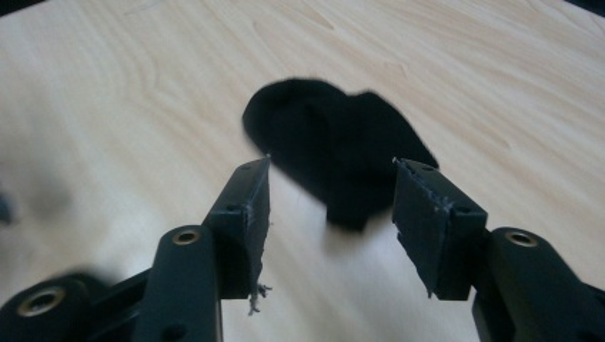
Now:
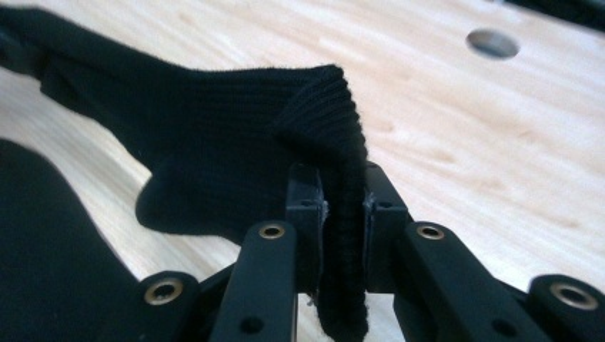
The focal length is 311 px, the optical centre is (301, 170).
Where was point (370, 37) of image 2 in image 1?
[588, 153]
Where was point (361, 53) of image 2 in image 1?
[577, 183]
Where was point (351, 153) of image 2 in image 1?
moved
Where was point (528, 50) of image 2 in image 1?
out of view
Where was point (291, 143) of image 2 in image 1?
moved
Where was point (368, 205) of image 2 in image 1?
on the gripper
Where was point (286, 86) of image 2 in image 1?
moved
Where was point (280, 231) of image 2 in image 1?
on the gripper
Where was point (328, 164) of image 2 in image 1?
moved
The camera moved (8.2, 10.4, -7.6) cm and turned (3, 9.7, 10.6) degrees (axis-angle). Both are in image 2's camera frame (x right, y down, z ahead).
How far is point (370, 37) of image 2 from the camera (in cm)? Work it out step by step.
Match in image 1: (588, 153)
Lens distortion: small
Corrected for the turn = (588, 153) rotated by (-3, -9.7, -10.6) degrees = (497, 129)
Shift in x = 497 − 370 = 127 px
Pixels from centre = 497 − 301 = 196 px
Depth = (focal length × move right − pixels from centre × move ahead) ÷ shift = (311 × 8.2 − 196 × (-7.6)) ÷ 127 = (2550.2 − (-1489.6)) ÷ 127 = 4039.8 ÷ 127 = 31.8 cm
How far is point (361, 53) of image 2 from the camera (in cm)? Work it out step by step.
Match in image 1: (577, 183)
Lens distortion: small
Corrected for the turn = (577, 183) rotated by (-3, -9.7, -10.6) degrees = (494, 156)
Shift in x = 494 − 361 = 133 px
Pixels from centre = 494 − 301 = 193 px
Depth = (focal length × move right − pixels from centre × move ahead) ÷ shift = (311 × 8.2 − 193 × (-7.6)) ÷ 133 = (2550.2 − (-1466.8)) ÷ 133 = 4017 ÷ 133 = 30.2 cm
